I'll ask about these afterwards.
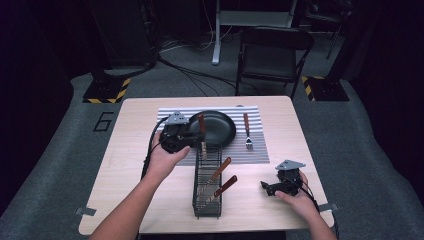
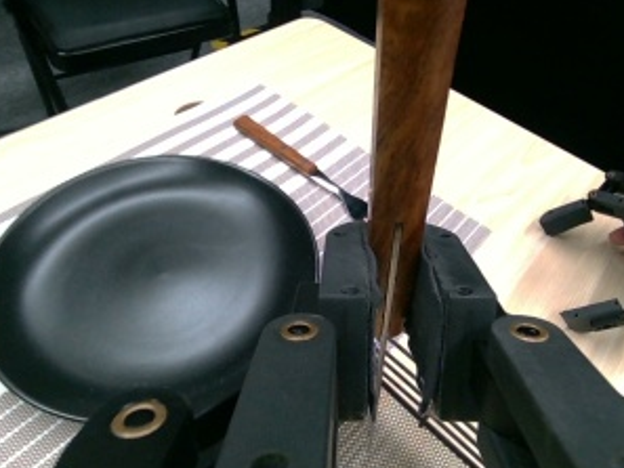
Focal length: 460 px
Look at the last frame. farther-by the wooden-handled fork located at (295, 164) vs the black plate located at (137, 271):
81 millimeters
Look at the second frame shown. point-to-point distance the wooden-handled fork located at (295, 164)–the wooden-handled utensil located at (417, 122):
340 millimeters
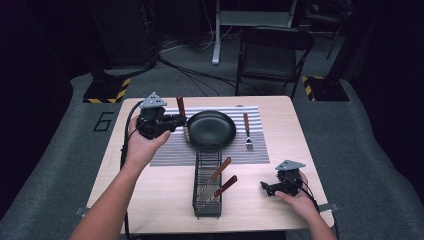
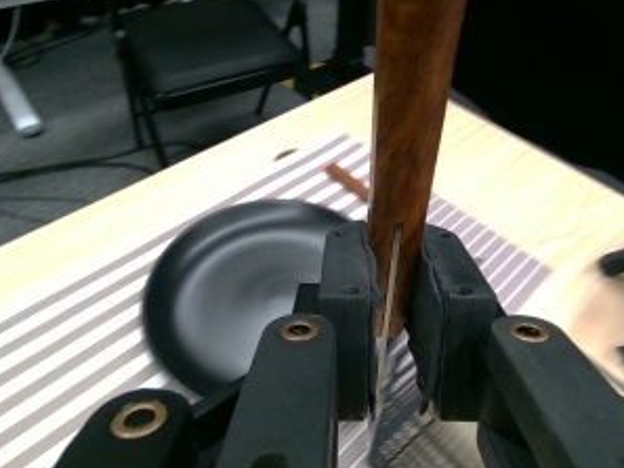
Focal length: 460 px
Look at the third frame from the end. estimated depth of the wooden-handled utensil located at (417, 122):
72 millimeters
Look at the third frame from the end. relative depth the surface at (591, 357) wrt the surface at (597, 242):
-74 millimeters
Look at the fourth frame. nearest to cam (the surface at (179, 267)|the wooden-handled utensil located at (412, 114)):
the wooden-handled utensil located at (412, 114)
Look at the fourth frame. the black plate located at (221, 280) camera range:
403 millimeters
